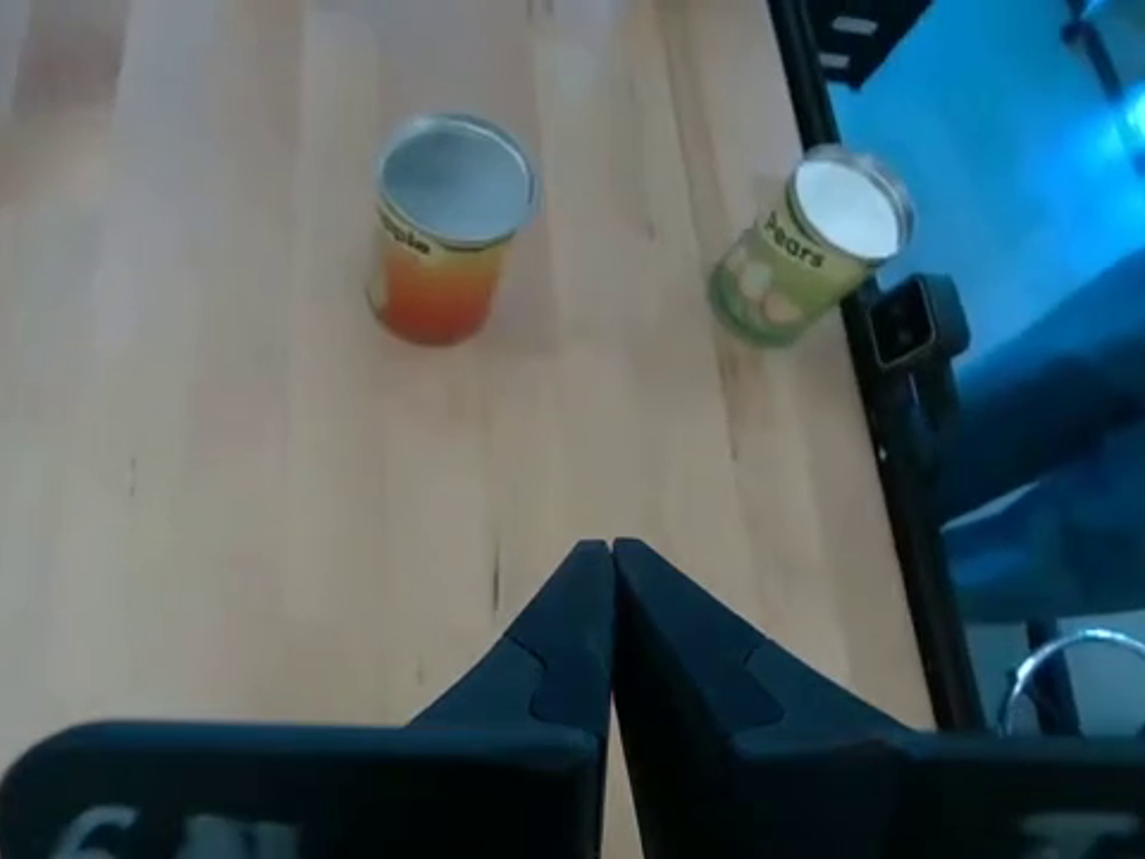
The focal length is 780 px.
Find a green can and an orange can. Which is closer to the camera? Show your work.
Green can: at (836, 227), depth ~ 37.2 cm
Orange can: at (454, 170), depth ~ 33.2 cm
Depths: 33.2 < 37.2
Answer: orange can
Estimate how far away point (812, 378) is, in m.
0.461
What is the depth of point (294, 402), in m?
0.378
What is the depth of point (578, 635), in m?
0.074
